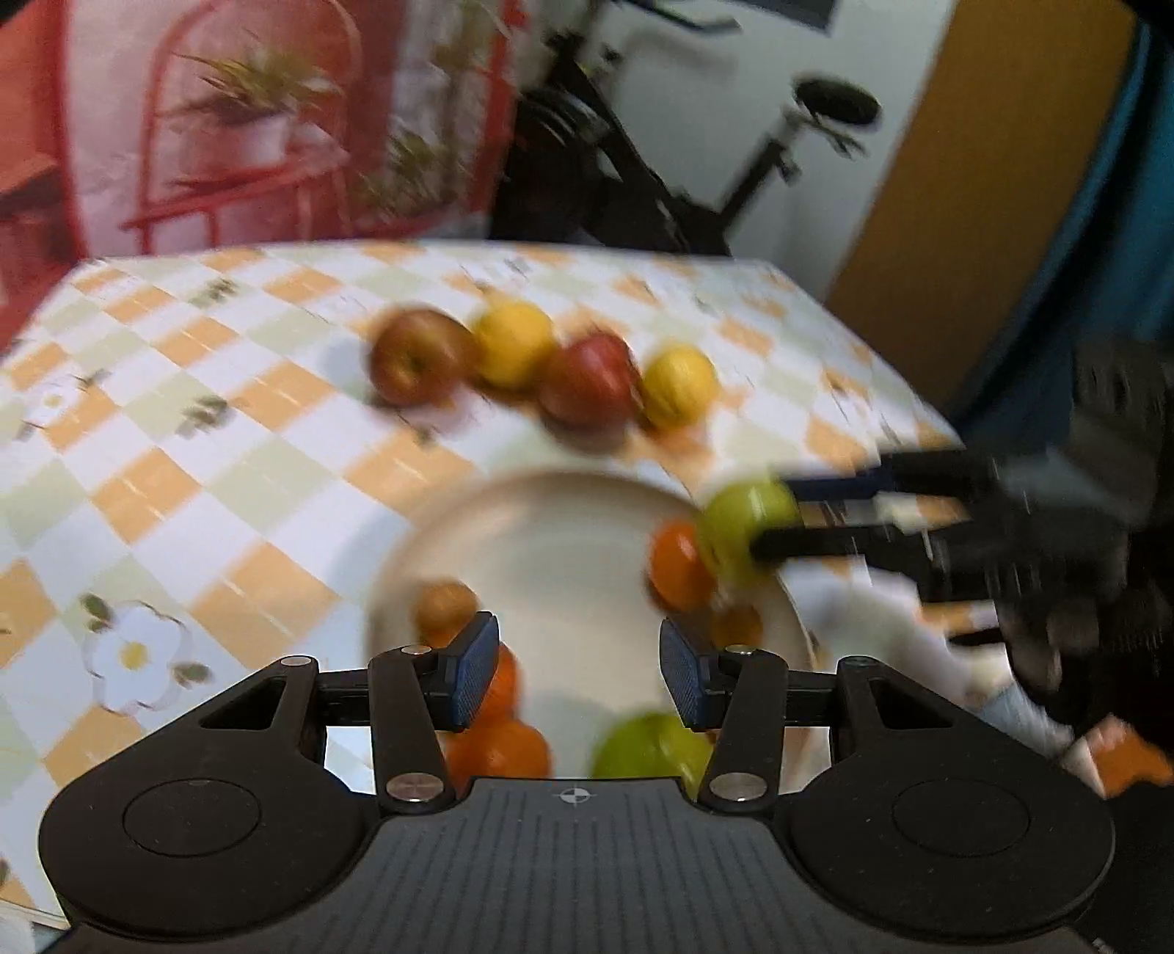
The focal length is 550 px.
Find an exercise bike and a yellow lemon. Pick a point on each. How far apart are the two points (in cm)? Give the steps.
Exercise bike: at (556, 194), depth: about 129.2 cm
Yellow lemon: at (515, 332), depth: about 32.6 cm
Difference across the image: about 69.3 cm
Depth difference = 129.2 - 32.6 = 96.6 cm
Distance = sqrt(difference across the image^2 + depth difference^2) = sqrt(69.3^2 + 96.6^2) = 118.9 cm
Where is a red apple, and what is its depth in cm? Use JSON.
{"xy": [422, 356], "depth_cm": 29.3}
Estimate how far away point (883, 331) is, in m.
0.855
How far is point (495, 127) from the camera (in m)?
1.114
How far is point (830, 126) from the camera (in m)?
0.933
